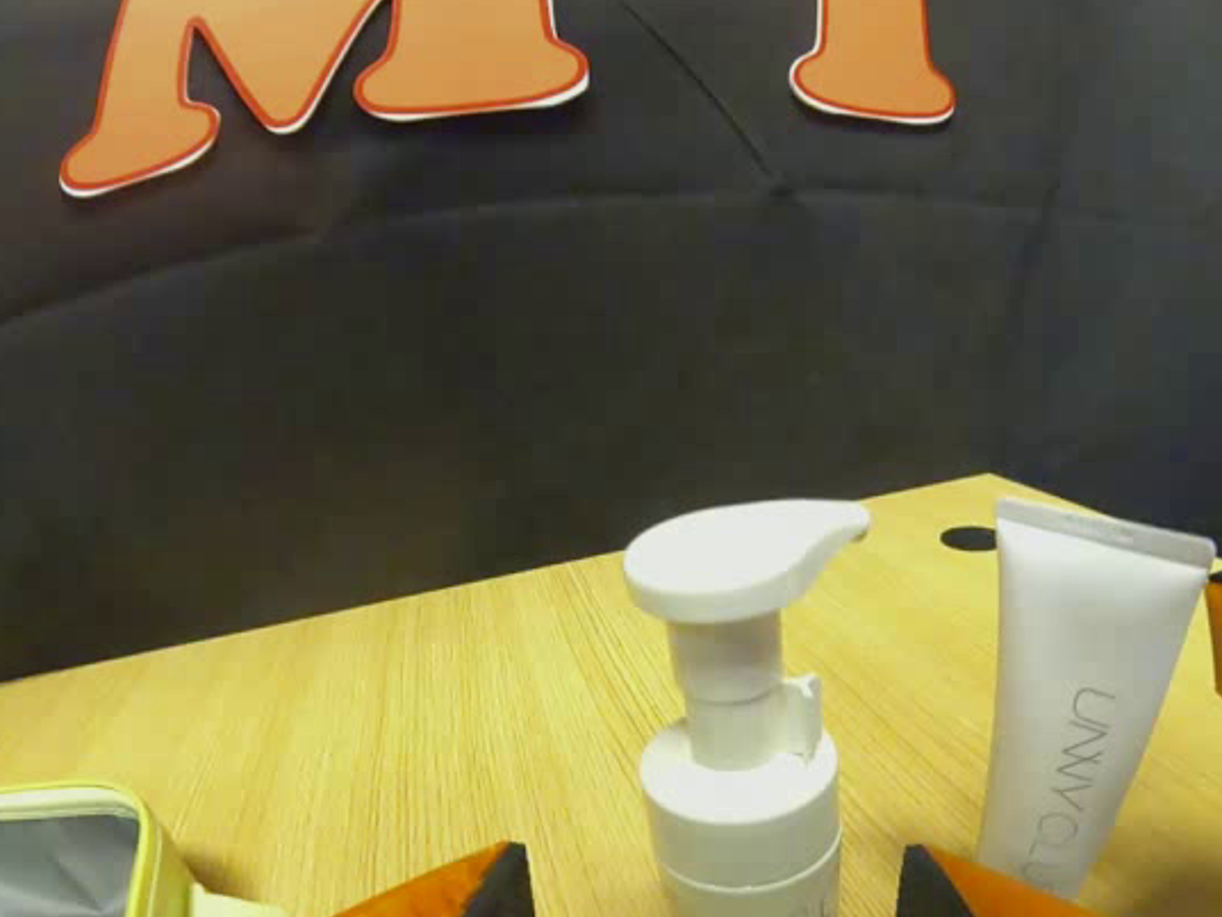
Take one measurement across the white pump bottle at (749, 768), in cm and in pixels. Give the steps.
Physical size ≈ 4.2 cm
Endpoints: (643, 760), (836, 776)
Size in the image = √((836 − 643)² + (776 − 760)²) = 194 px
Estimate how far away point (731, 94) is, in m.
0.441
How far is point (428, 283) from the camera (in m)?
0.442
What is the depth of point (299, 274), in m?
0.412
